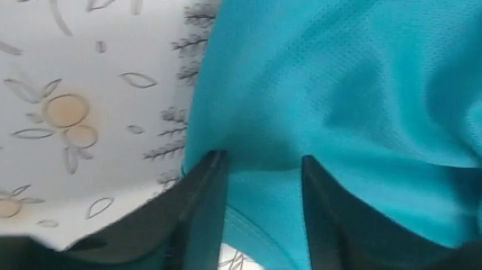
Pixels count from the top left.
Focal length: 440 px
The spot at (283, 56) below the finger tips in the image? No.
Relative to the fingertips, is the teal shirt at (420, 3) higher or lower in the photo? In the photo, the teal shirt at (420, 3) appears higher than the fingertips.
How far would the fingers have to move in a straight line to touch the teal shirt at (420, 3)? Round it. 3 in from the fingertips.
